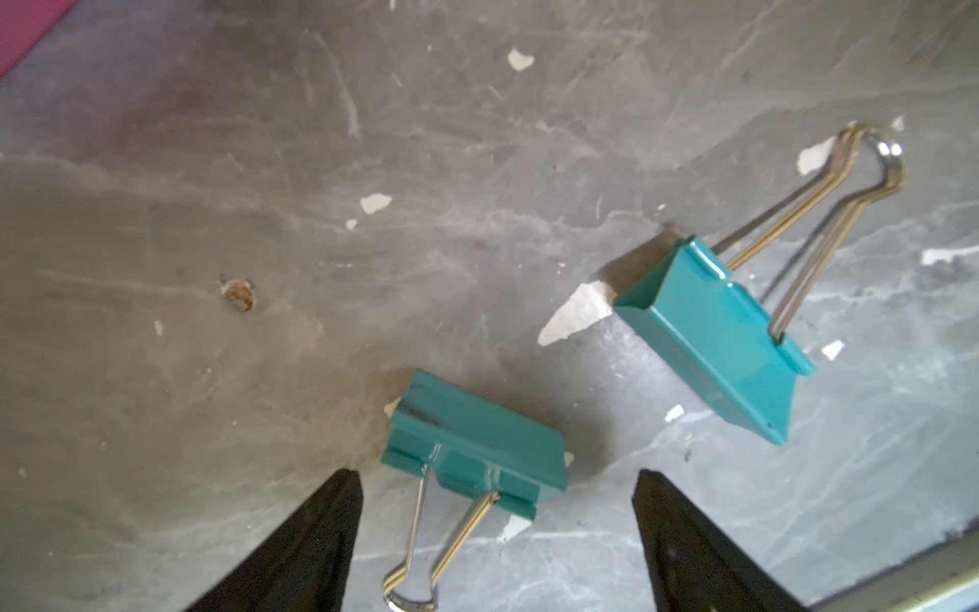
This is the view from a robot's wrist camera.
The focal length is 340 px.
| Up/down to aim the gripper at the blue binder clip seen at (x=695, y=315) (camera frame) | Up. |
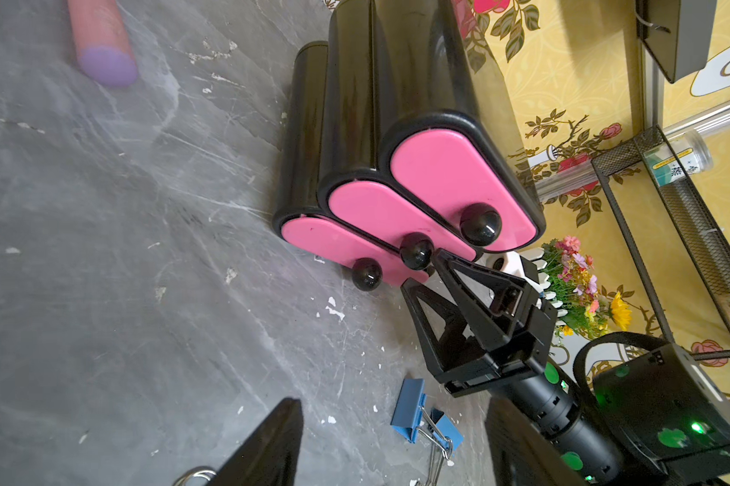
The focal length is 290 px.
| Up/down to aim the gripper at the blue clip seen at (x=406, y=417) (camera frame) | Down. |
